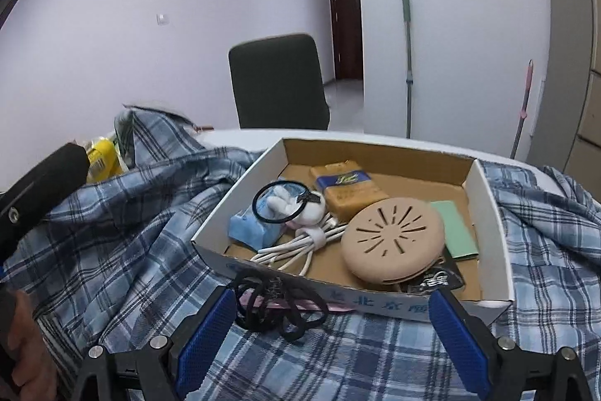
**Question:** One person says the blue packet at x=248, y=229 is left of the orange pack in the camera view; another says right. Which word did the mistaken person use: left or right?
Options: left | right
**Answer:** right

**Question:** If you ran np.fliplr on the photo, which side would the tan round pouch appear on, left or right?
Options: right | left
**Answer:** left

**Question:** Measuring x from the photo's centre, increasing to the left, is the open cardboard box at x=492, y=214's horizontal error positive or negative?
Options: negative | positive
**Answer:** negative

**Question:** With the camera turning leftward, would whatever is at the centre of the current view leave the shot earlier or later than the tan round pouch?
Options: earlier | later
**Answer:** later

